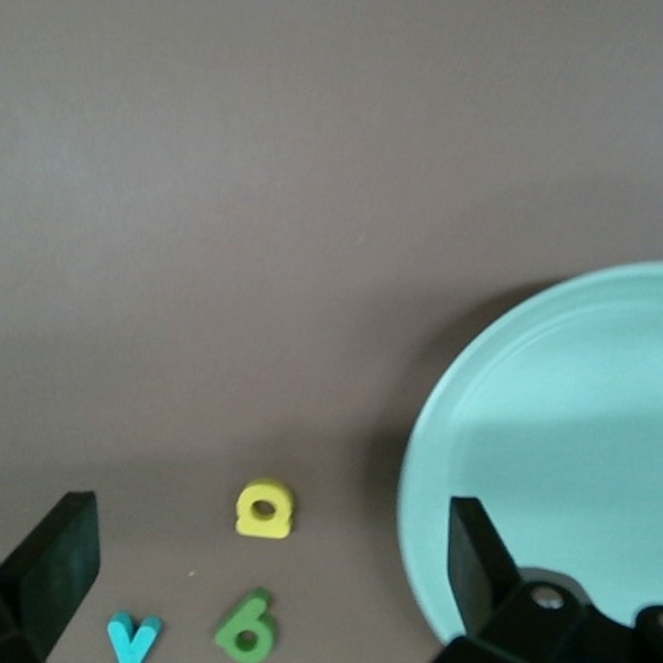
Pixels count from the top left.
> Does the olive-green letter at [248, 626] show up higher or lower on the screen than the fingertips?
Lower
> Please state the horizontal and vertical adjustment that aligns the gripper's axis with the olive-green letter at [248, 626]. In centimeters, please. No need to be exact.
2 cm to the left / 11 cm down
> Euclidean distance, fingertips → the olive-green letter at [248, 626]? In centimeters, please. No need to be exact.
15 cm
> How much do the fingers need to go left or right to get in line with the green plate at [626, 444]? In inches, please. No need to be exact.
6 in to the right
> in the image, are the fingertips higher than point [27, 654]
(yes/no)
Yes
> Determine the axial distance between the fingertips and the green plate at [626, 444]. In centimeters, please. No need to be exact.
9 cm
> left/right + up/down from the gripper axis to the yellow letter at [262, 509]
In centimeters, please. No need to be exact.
1 cm to the left / 5 cm down
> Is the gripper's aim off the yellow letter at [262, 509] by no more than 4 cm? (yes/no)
No
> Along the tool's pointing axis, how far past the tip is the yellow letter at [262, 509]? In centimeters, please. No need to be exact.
11 cm
